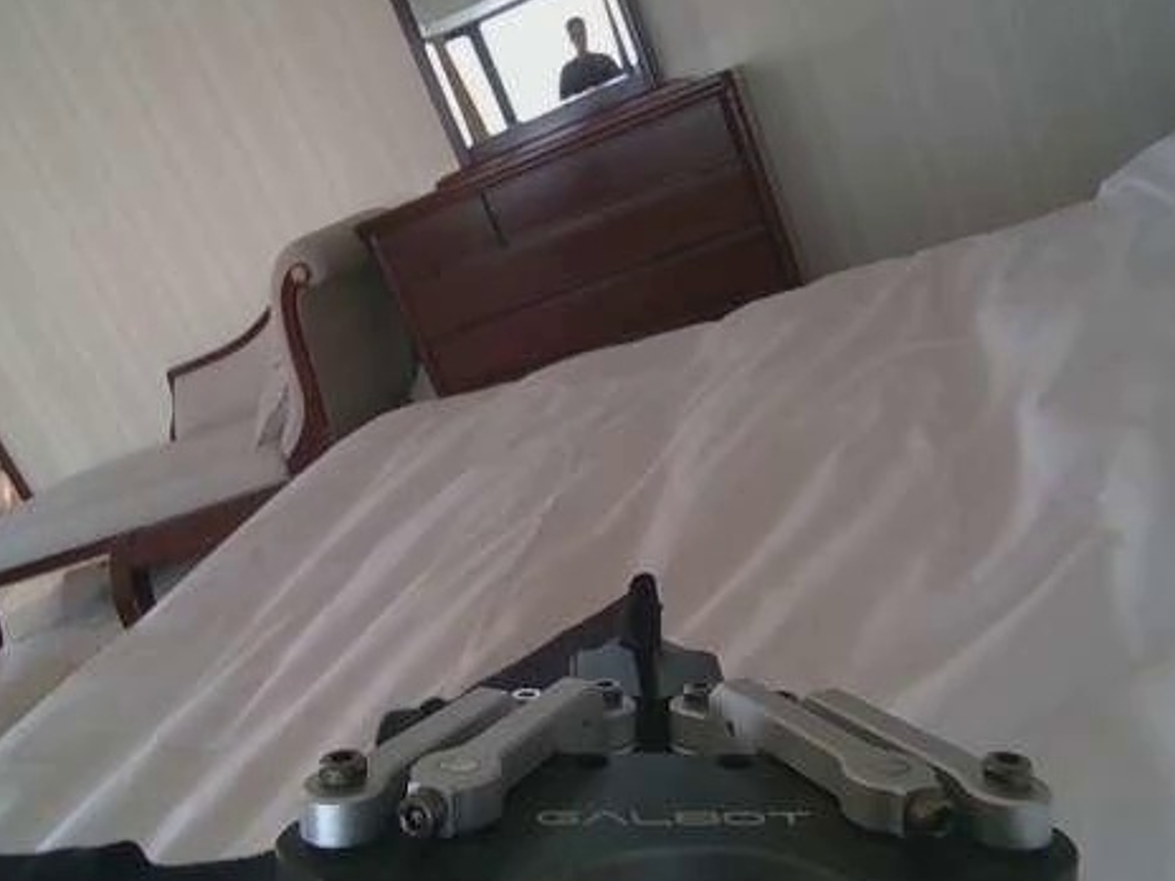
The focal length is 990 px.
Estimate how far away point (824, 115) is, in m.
3.027
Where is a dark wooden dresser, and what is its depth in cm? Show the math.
Position in the image: (629, 229)
Endpoints: (407, 317), (763, 171)
Size in the image = √((763 − 407)² + (317 − 171)²) = 385 px
Real size ≈ 112.4 cm
Distance = focal length × real size / size in the image = 990 × 112.4 / 385 = 289.0 cm
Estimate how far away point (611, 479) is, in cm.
87.1
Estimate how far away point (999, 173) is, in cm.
299.6
